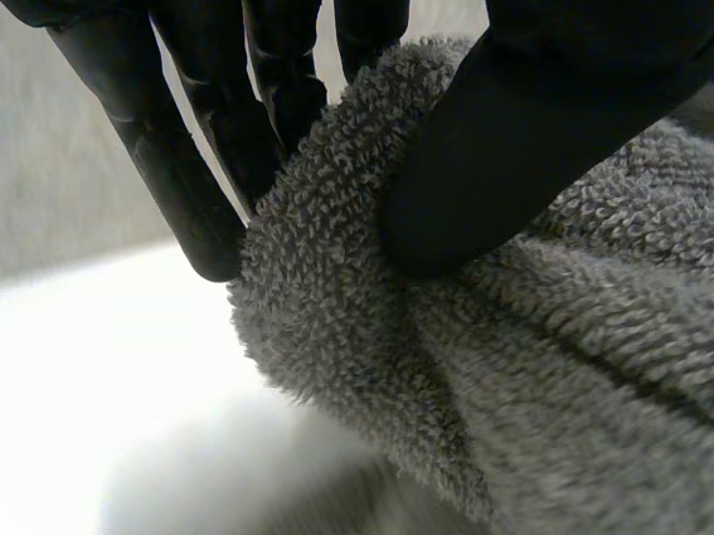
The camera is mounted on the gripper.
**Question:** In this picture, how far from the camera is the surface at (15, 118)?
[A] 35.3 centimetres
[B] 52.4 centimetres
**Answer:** B

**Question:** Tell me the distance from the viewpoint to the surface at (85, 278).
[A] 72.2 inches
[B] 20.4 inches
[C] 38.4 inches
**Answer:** B

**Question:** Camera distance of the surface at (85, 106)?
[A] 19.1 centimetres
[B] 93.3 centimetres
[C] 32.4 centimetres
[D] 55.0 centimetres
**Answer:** D

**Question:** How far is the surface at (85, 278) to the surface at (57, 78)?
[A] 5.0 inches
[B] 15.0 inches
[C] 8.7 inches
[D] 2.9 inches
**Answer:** C

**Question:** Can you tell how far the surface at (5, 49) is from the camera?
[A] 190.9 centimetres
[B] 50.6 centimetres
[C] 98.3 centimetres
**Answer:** B

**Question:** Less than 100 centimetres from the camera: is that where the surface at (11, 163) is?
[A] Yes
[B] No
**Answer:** A

